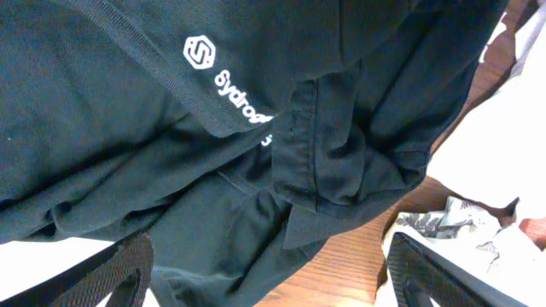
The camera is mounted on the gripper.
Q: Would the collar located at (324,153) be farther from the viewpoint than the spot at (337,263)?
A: No.
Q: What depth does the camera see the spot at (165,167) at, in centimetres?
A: Somewhere near 18.4 cm.
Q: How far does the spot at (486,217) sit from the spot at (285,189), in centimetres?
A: It's about 18.7 cm.
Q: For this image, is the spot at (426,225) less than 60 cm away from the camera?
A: Yes.
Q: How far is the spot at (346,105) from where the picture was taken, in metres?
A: 0.181 m, roughly.
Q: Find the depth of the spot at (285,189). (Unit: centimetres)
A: About 19.1 cm.
